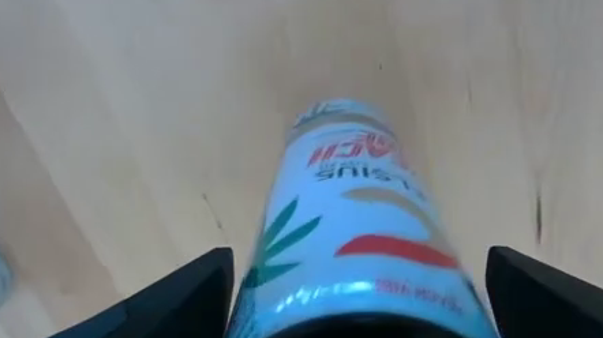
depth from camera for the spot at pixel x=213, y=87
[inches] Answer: 8.4in
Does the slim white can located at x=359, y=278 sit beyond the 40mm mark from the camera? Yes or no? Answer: yes
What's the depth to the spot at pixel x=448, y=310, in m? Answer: 0.072m
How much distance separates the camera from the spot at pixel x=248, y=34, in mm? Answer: 203mm
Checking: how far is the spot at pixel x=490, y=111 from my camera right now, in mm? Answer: 209mm
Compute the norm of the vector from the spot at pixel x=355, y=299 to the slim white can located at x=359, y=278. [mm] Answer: 5mm
